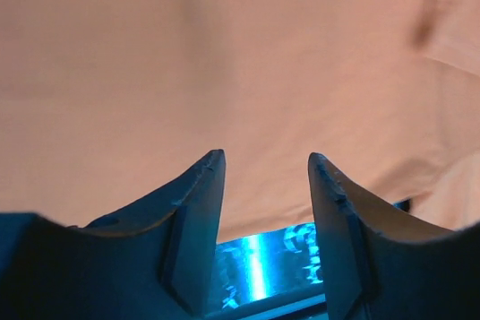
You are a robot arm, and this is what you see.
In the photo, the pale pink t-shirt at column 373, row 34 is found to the right of the gripper.
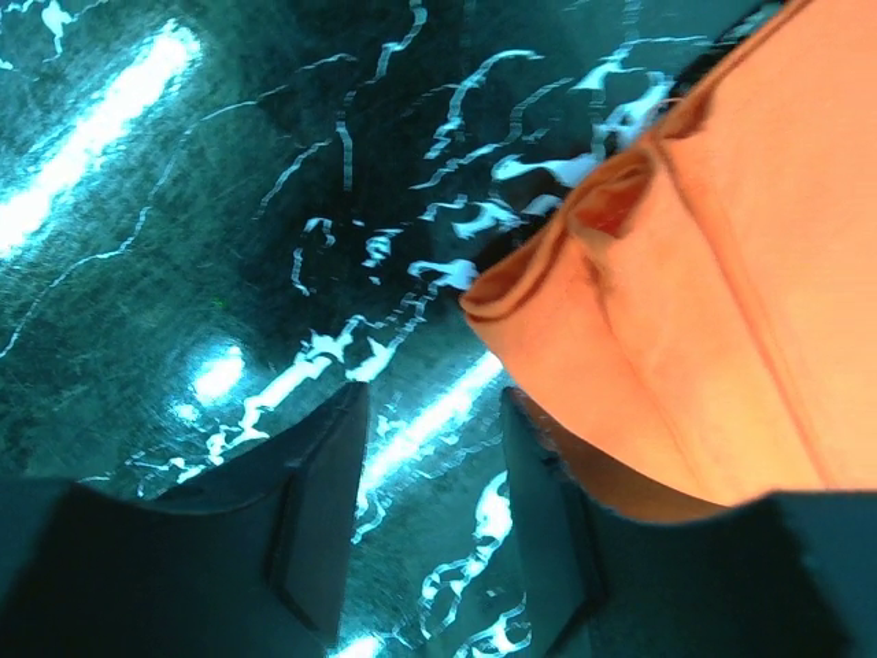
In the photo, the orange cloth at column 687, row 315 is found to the right of the gripper.
